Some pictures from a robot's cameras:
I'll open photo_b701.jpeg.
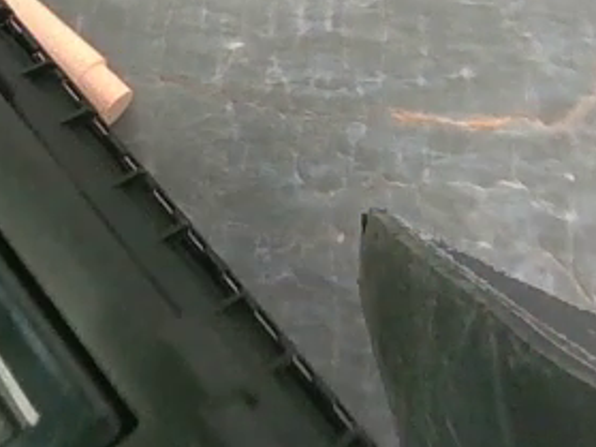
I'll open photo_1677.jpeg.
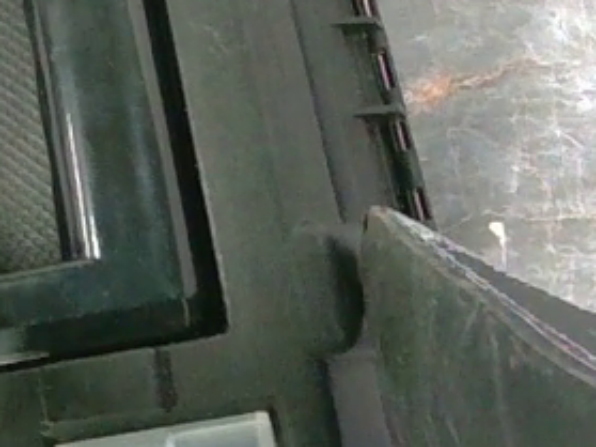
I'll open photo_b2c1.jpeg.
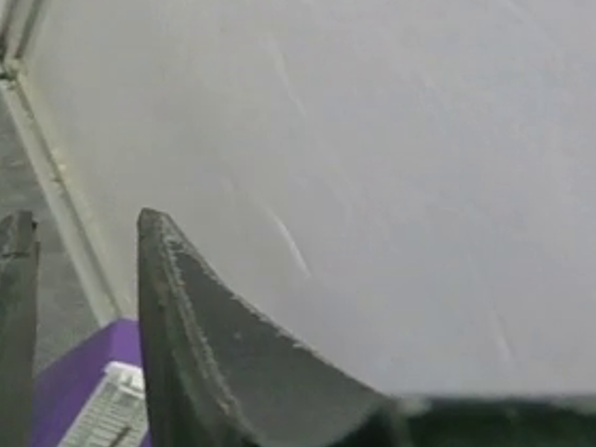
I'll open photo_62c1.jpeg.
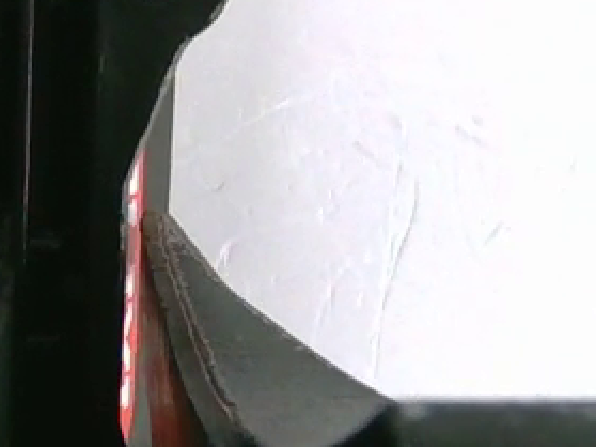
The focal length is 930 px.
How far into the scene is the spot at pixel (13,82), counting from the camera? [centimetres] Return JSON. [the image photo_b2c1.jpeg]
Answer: {"result_cm": 81.2}
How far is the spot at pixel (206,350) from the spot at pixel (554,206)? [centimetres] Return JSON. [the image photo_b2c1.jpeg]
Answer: {"result_cm": 39.0}
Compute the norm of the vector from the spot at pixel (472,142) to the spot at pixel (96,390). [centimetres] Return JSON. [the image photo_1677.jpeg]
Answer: {"result_cm": 23.9}
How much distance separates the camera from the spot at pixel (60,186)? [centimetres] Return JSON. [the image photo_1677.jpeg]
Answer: {"result_cm": 15.1}
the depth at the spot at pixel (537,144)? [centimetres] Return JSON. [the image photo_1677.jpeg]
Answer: {"result_cm": 35.7}
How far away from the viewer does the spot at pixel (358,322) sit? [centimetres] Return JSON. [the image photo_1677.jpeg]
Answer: {"result_cm": 15.5}
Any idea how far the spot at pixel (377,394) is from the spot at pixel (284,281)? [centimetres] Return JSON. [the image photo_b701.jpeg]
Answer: {"result_cm": 6.1}
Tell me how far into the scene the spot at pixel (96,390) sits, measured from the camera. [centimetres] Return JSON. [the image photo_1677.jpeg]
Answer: {"result_cm": 14.5}
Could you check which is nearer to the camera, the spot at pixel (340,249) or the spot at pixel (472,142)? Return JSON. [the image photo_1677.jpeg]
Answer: {"result": "spot at pixel (340,249)"}
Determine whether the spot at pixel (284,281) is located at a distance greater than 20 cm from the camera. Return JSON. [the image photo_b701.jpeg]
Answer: {"result": true}
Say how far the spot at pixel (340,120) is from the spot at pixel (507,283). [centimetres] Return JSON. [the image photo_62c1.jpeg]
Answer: {"result_cm": 13.1}
